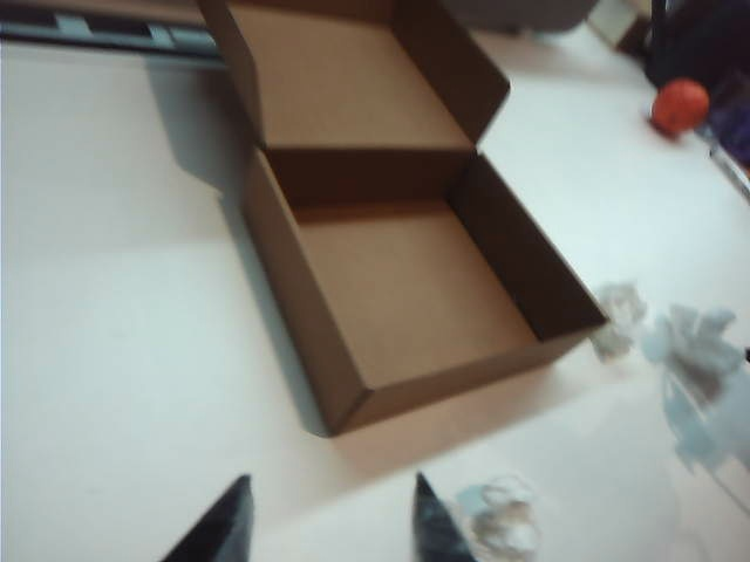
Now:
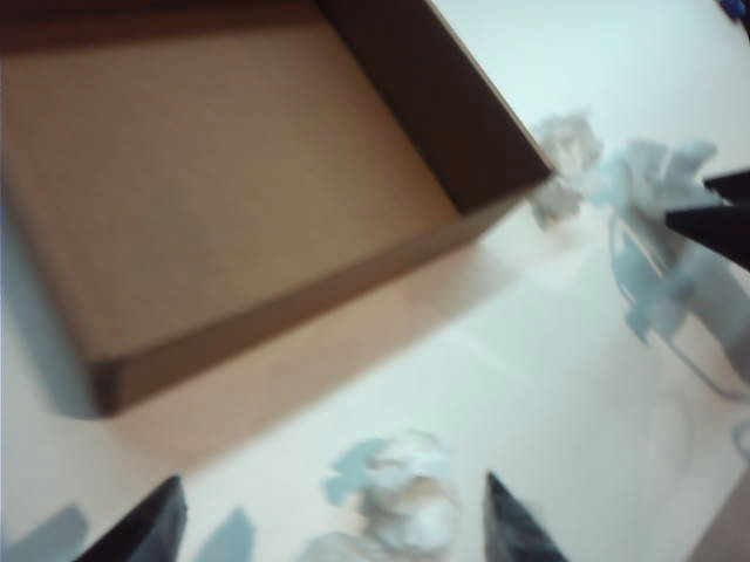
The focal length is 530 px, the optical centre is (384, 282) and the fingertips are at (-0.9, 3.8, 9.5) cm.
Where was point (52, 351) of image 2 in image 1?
[303, 394]
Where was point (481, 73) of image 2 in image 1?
[554, 249]
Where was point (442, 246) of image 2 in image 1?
[528, 362]
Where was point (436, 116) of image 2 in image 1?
[524, 275]
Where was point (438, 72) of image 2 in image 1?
[526, 247]
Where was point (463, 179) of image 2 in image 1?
[542, 319]
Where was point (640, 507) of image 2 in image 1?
out of view
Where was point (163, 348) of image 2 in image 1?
[388, 388]
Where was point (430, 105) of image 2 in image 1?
[520, 268]
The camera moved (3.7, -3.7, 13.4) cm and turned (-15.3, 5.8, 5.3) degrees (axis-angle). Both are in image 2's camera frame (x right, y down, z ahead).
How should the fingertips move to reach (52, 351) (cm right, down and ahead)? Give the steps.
Same point in image 1: (303, 394)
Lens distortion: small
Without the rotation = (303, 394) rotated by (15.3, -5.8, -5.3) degrees = (253, 261)
Parallax in x = 253 − 52 = 201 px
Pixels from centre = 253 − 384 = -131 px
Depth = (focal length × move right − pixels from centre × move ahead) ÷ parallax = (530 × 3.7 − (-131) × 13.4) ÷ 201 = (1961 − (-1755.4)) ÷ 201 = 3716.4 ÷ 201 = 18.5 cm
Right of the camera = (x − centre x) × depth ÷ focal length = (52 − 384) × 18.5 ÷ 530 = -11.6 cm
Down from the camera = (y − centre y) × depth ÷ focal length = (351 − 282) × 18.5 ÷ 530 = 2.4 cm
From the fingertips = (right, down, depth) − fingertips = (-11.6, 2.4, 18.5) − (-0.9, 3.8, 9.5) = (-10.7, -1.4, 9.0) cm
Would closing now pinch that exact spot? no
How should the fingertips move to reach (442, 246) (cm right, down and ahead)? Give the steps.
Same point in image 1: (528, 362)
Lens distortion: small
Without the rotation = (528, 362) rotated by (15.3, -5.8, -5.3) degrees = (471, 209)
Parallax in y = 209 − 246 = -37 px
Pixels from centre = 209 − 282 = -73 px
Depth = (focal length × move down − pixels from centre × move ahead) ÷ parallax = (530 × (-3.7) − (-73) × 13.4) ÷ (-37) = (-1961 − (-978.2)) ÷ (-37) = -982.8 ÷ (-37) = 26.6 cm
Right of the camera = (x − centre x) × depth ÷ focal length = (442 − 384) × 26.6 ÷ 530 = 2.9 cm
Down from the camera = (y − centre y) × depth ÷ focal length = (246 − 282) × 26.6 ÷ 530 = -1.8 cm
From the fingertips = (right, down, depth) − fingertips = (2.9, -1.8, 26.6) − (-0.9, 3.8, 9.5) = (3.8, -5.6, 17.1) cm
Would closing now pinch that exact spot? no
